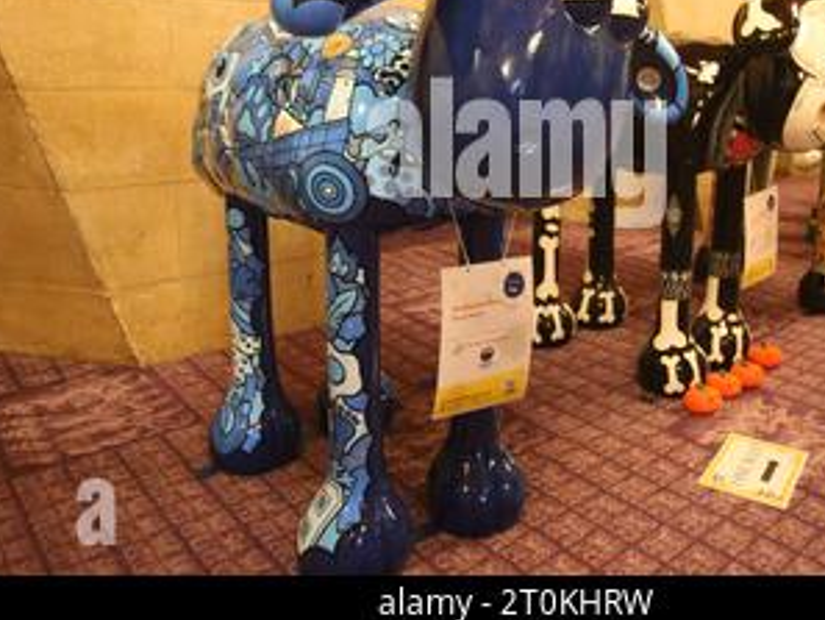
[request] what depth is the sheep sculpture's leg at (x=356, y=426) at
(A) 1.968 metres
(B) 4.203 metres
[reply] (A) 1.968 metres
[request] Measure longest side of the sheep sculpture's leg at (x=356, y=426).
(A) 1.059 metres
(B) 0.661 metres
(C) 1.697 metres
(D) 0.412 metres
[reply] (B) 0.661 metres
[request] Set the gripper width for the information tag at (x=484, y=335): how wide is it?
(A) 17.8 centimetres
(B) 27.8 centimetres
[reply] (A) 17.8 centimetres
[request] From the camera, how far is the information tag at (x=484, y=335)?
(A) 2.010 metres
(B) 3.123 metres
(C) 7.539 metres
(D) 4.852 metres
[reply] (A) 2.010 metres
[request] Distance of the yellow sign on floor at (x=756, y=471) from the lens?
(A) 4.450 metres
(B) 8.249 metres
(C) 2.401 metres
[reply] (C) 2.401 metres
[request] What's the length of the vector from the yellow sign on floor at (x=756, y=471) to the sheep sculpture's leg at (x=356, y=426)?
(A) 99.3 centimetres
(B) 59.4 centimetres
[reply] (A) 99.3 centimetres
